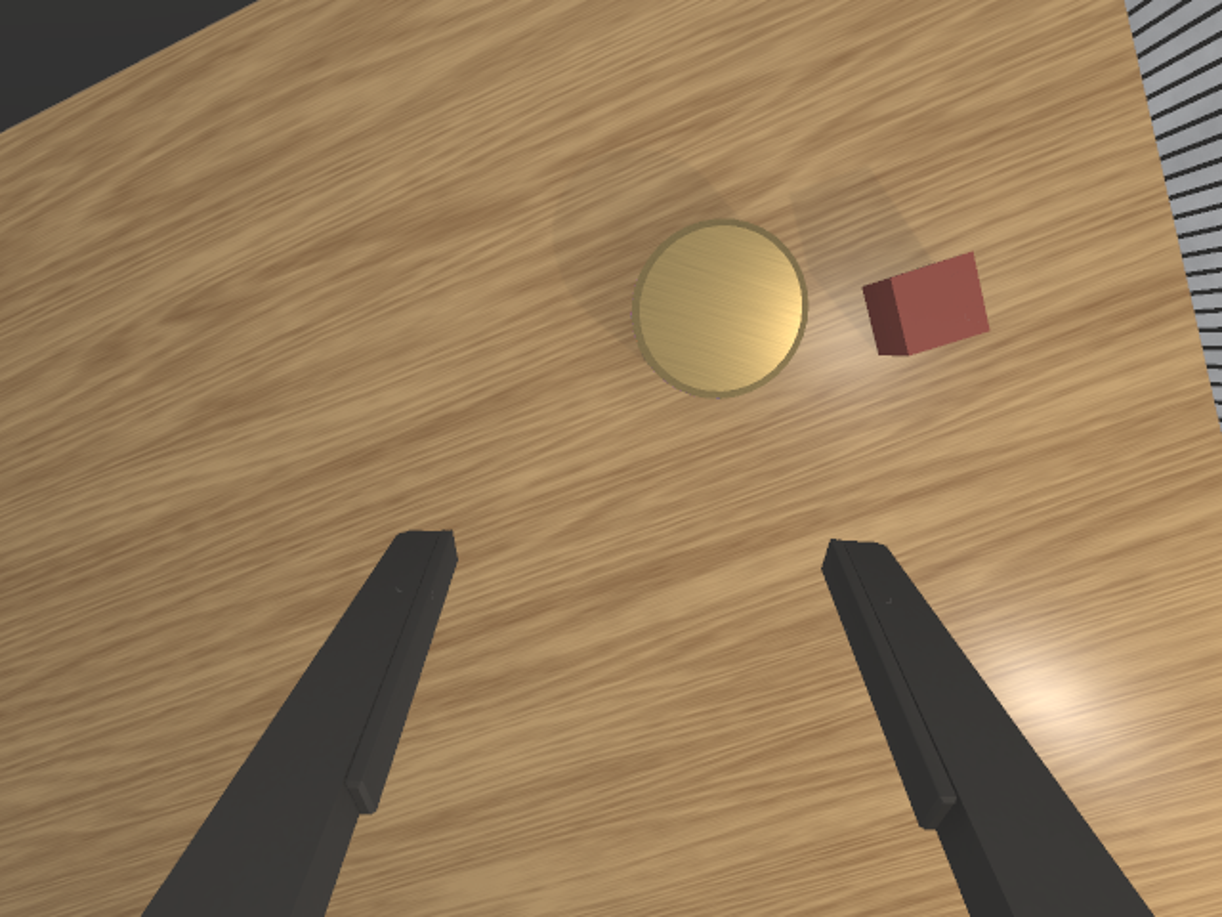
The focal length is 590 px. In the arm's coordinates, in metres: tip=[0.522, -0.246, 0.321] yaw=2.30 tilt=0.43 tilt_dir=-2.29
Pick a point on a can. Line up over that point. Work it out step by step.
Can: at (720, 308)
Where the gripper would land: (646, 412)
Offset right in the image ≈ 0.034 m
Offset up in the image ≈ 0.054 m
Image right, in the arm's axes = (cos(yaw), sin(yaw)) = (cos(2.30), sin(2.30)) = (-0.666, 0.746)
Image up, in the arm's axes = (-sin(yaw), cos(yaw)) = (-0.746, -0.666)
Move = offset right × image right + offset up × image up = 0.034 × (-0.666, 0.746) + 0.054 × (-0.746, -0.666) = (-0.063, -0.011) m
Target = tip + move = (0.522, -0.246) + (-0.063, -0.011) = (0.459, -0.257) m
Length of the move = √((-0.063)² + (-0.011)²) = 0.064 m
Already lined up (within 0.02 m)? 0.064 ≥ 0.02, so no
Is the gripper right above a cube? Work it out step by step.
Cube: at (927, 306)
Where the gripper would land: (646, 412)
Offset right in the image ≈ 0.129 m
Offset up in the image ≈ 0.057 m
Image right, in the arm's axes = (cos(yaw), sin(yaw)) = (cos(2.30), sin(2.30)) = (-0.666, 0.746)
Image up, in the arm's axes = (-sin(yaw), cos(yaw)) = (-0.746, -0.666)
Move = offset right × image right + offset up × image up = 0.129 × (-0.666, 0.746) + 0.057 × (-0.746, -0.666) = (-0.128, 0.058) m
Target = tip + move = (0.522, -0.246) + (-0.128, 0.058) = (0.394, -0.188) m
Length of the move = √((-0.128)² + 0.058²) = 0.141 m
Lined up (within 0.02 m)? 0.141 ≥ 0.02, so no
